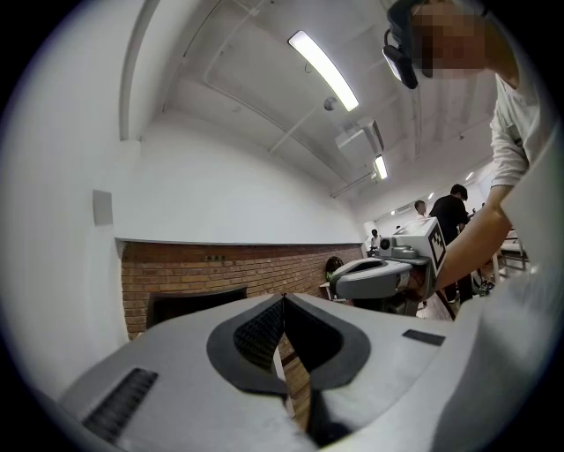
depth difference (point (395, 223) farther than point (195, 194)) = 2.81 meters
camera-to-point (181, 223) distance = 1.00 meters
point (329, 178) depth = 3.53 meters
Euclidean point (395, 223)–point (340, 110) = 4.16 meters
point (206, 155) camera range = 1.38 meters
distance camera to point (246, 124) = 1.79 meters
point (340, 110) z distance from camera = 1.89 meters
